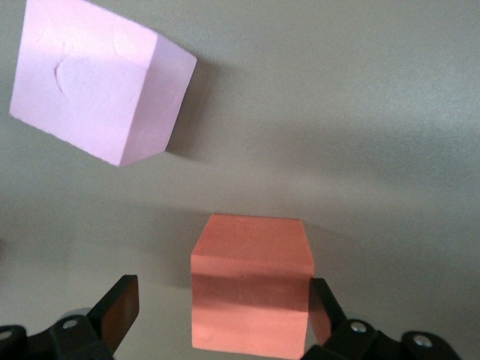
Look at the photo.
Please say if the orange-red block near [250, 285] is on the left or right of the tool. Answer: right
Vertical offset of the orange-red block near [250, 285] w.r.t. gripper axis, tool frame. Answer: up 1.2 centimetres
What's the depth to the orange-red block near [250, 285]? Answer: 14.7 centimetres
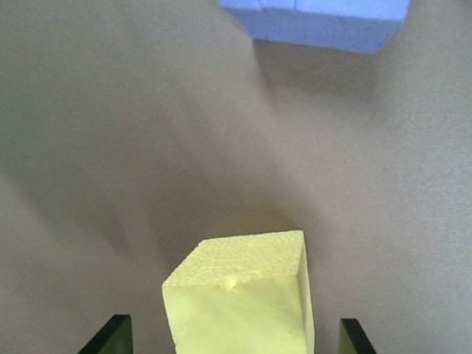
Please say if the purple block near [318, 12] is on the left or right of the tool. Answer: right
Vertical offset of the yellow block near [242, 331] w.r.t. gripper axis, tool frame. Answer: up 1.0 centimetres
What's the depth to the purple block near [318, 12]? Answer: 11.5 centimetres
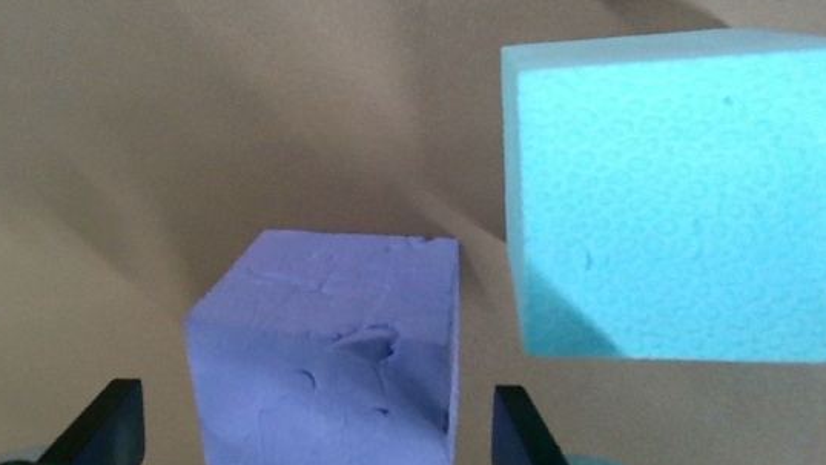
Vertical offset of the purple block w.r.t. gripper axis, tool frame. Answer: up 2.0 centimetres
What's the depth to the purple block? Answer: 13.5 centimetres
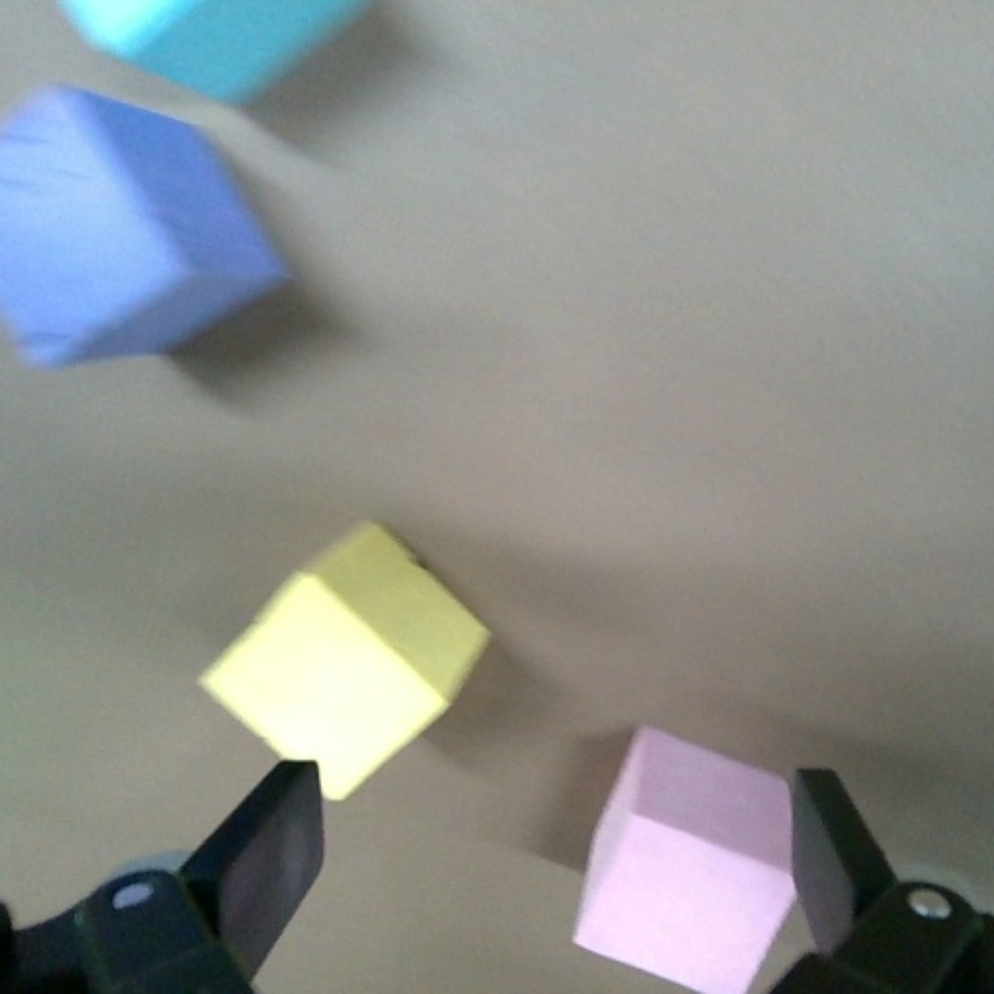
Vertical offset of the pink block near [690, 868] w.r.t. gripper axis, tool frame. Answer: down 6.5 centimetres
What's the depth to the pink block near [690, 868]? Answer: 26.1 centimetres
